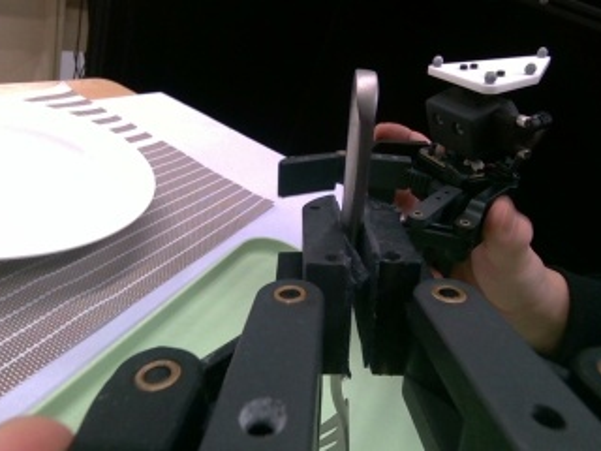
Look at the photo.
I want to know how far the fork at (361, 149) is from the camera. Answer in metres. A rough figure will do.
0.09m
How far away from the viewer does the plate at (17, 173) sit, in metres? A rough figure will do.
0.31m
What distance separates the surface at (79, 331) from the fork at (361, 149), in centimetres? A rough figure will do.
21cm
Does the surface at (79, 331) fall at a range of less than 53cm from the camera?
Yep
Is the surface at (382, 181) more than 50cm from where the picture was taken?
Nope
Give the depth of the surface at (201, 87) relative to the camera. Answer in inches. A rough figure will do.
49in
